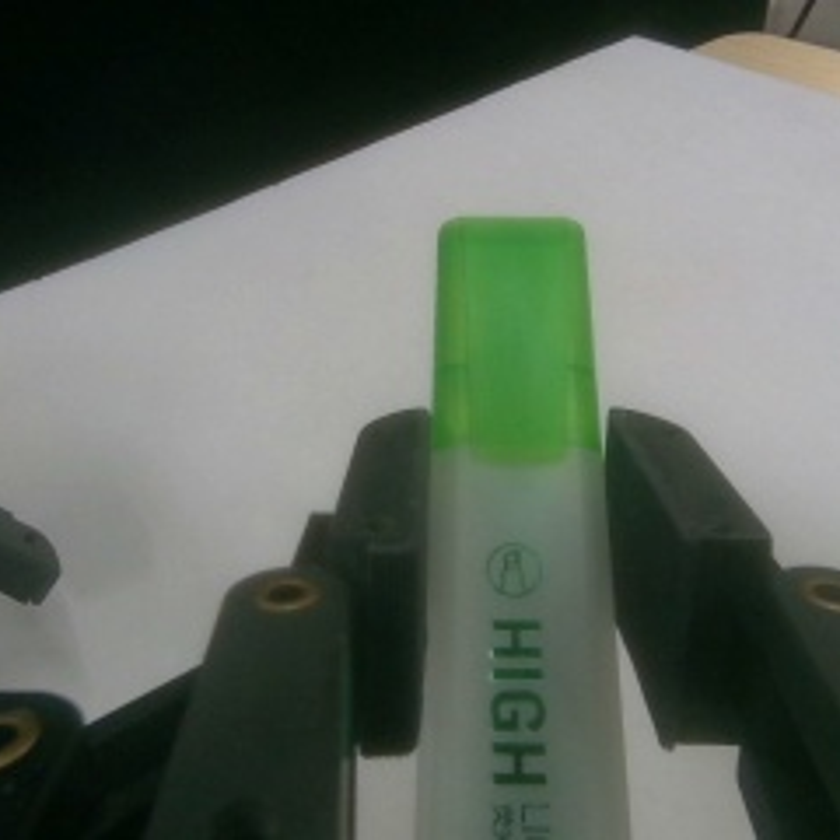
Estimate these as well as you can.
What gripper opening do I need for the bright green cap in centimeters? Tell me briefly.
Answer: The real-world width of the bright green cap is close to 1.8 centimetres.
